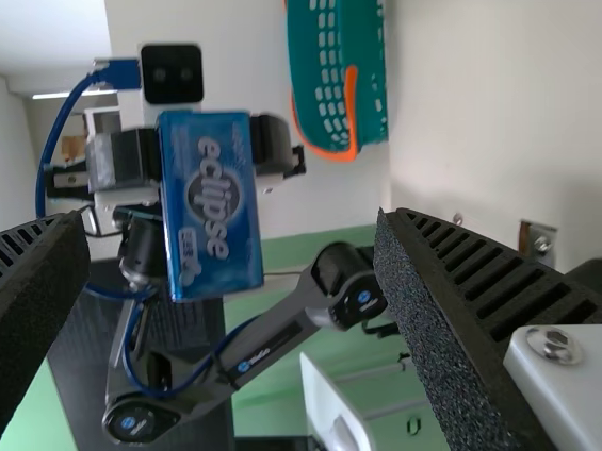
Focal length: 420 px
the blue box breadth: 3.8 cm.
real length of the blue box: 7.6 cm.
